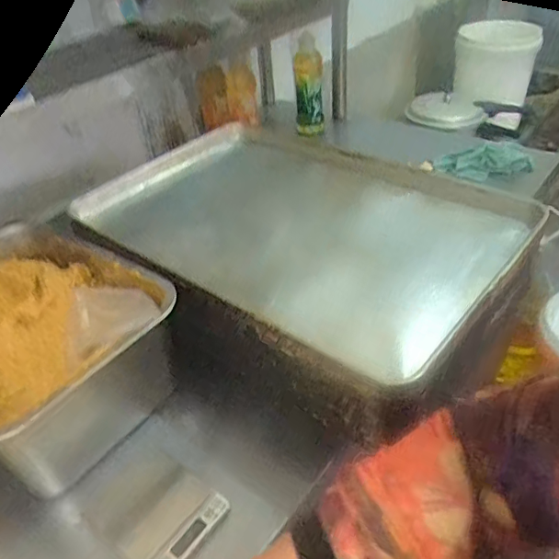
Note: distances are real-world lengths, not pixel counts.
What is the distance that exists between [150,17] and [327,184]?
1.561ft

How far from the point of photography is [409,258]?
0.754 meters

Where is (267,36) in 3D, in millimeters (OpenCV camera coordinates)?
(-30, -595, 1276)

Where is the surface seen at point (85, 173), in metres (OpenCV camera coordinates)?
(-0.422, -0.232, 1.138)

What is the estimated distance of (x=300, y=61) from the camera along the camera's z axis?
45.65 inches

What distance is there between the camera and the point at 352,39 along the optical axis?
1.919m

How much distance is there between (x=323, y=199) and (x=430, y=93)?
4.029 ft

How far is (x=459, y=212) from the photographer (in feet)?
2.403

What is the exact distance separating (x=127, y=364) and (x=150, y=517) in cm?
18.1

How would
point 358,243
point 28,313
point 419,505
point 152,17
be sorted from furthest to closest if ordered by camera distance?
point 152,17, point 358,243, point 28,313, point 419,505

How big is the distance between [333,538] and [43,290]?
0.500 meters

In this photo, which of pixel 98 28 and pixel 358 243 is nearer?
pixel 358 243

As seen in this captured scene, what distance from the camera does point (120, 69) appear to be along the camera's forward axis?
3.643 feet

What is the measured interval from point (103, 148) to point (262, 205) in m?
0.564

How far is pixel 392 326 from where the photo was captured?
2.684 feet

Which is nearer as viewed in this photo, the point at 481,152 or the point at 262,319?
the point at 262,319

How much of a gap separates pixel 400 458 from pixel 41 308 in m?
0.481

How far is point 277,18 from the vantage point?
119.5cm

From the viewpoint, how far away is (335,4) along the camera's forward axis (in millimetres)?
1018

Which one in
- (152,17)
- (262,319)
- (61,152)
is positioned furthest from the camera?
(61,152)

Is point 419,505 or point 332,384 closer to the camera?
point 419,505

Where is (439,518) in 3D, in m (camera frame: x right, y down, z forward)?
(0.092, 0.138, 0.302)

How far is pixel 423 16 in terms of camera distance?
52.09 inches
